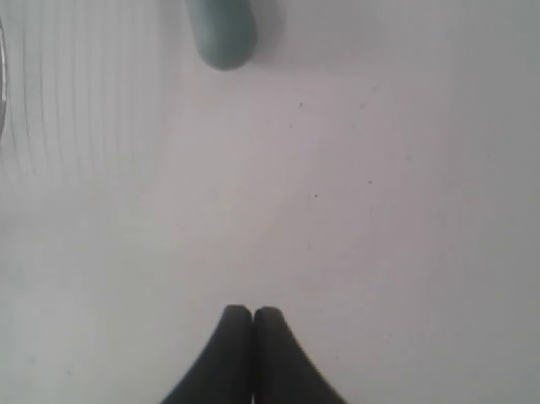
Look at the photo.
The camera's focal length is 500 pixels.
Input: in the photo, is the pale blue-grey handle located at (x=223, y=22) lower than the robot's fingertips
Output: No.
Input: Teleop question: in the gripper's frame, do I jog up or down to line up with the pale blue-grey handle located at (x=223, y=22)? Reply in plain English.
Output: To aim directly at the pale blue-grey handle located at (x=223, y=22), the end effector must shift, in its own frame, up.
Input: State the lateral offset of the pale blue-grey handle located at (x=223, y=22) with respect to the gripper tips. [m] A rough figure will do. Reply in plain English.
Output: The horizontal offset in the image from the tool tip to the pale blue-grey handle located at (x=223, y=22) is 0.01 m left.
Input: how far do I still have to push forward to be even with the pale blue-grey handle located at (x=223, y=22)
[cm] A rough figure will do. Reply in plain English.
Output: The remaining forward travel before the fingers are even with the pale blue-grey handle located at (x=223, y=22) is 10 cm.
